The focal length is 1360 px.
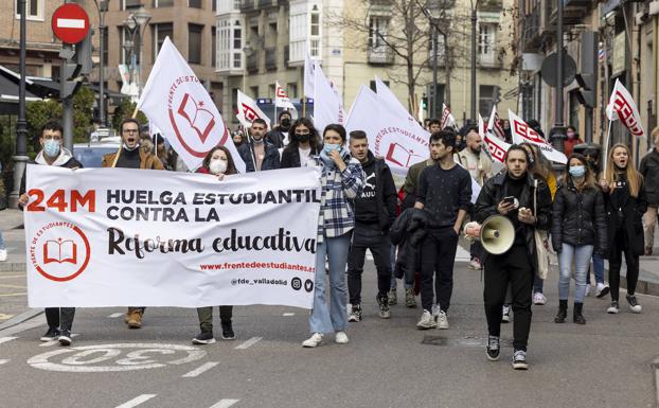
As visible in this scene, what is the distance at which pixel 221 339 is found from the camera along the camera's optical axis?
11312mm

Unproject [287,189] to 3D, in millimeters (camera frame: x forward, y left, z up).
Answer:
(11398, 351, 124)

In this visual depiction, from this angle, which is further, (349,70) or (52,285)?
(349,70)

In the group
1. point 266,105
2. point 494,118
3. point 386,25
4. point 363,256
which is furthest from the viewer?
point 386,25

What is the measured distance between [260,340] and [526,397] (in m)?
3.04

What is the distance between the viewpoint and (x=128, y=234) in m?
11.4

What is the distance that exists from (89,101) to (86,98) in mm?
156

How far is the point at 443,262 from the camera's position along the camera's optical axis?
1238 cm

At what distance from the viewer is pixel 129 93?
1783 inches

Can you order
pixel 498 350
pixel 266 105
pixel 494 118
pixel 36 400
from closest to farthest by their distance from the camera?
pixel 36 400 < pixel 498 350 < pixel 494 118 < pixel 266 105

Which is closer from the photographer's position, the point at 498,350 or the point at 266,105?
the point at 498,350

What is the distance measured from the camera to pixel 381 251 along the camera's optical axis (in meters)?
12.8

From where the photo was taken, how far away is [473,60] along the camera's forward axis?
43.7 m

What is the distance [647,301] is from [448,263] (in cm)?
376

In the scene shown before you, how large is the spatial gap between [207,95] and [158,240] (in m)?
2.37

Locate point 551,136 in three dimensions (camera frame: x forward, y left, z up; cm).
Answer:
(2680, -437, 134)

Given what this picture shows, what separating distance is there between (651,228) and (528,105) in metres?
39.3

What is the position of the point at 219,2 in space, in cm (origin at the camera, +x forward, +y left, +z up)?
(7988, 644, 1182)

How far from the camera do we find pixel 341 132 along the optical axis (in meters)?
11.3

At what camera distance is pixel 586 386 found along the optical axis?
9.34 metres

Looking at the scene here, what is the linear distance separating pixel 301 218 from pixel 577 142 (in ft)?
57.0

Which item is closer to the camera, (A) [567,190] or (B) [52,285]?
(B) [52,285]

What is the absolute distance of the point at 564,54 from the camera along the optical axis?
25609mm
